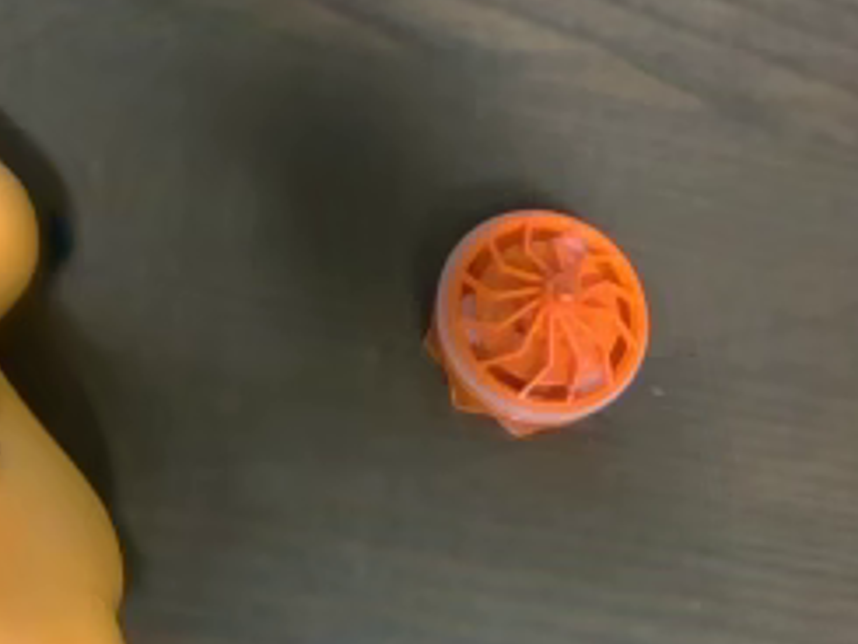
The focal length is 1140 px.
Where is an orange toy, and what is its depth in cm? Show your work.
Pixel: (541, 302)
Opposite edges: (491, 223), (582, 419)
Apparent size = √((582 − 491)² + (419 − 223)²) = 216 px
Physical size ≈ 5.1 cm
Depth = focal length × physical size / apparent size = 1140 × 5.1 / 216 = 26.9 cm
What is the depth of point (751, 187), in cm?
31.9
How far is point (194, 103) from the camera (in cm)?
28.3
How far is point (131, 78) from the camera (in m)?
0.28
